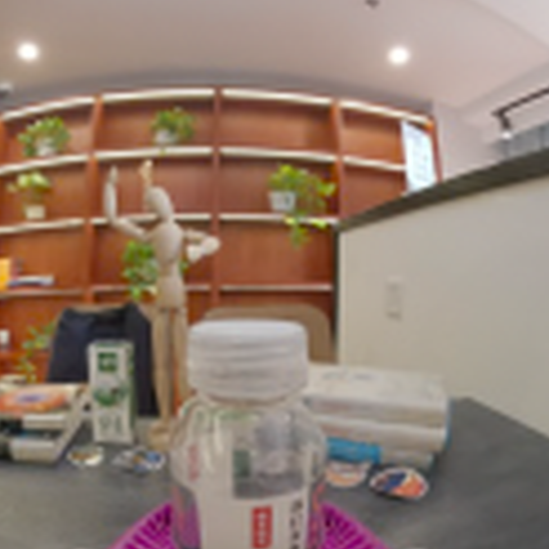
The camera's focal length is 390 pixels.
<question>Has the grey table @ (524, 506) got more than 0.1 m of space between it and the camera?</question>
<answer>Yes.</answer>
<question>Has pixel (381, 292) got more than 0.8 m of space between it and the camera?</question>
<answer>Yes.</answer>
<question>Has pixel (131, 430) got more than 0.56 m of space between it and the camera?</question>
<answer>No.</answer>
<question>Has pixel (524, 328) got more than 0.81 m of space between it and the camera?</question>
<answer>No.</answer>
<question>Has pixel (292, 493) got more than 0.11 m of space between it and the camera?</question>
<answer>No.</answer>
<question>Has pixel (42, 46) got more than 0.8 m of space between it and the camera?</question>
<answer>Yes.</answer>
